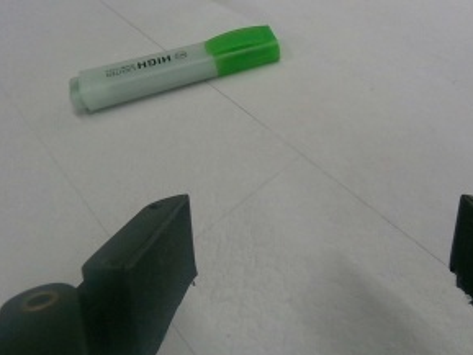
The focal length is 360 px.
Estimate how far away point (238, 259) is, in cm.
15.1
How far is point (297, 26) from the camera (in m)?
0.239
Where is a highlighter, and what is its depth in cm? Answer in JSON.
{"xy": [108, 85], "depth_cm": 19.6}
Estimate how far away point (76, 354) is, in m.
0.050
